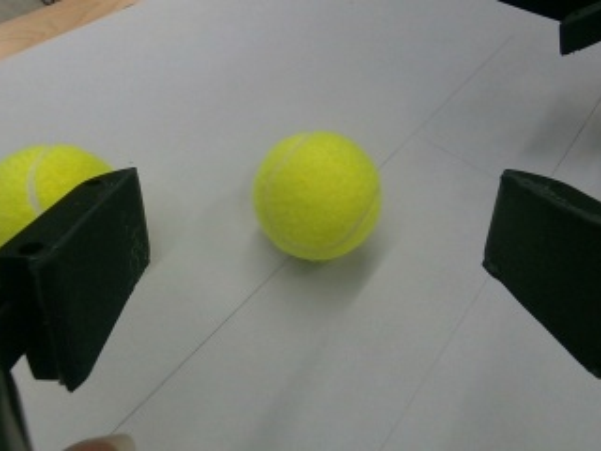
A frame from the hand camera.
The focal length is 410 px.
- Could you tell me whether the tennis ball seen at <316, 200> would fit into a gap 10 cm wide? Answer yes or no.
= Yes.
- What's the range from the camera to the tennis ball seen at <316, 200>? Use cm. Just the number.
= 18.5
